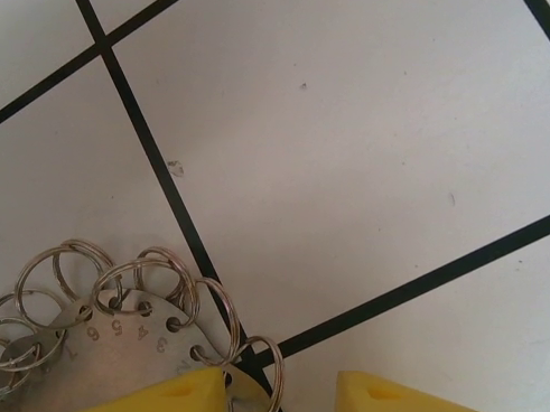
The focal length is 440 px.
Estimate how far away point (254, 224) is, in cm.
11.6
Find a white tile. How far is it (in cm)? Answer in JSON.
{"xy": [371, 118], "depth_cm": 10.9}
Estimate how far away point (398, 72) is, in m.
0.11
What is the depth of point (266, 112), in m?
0.12
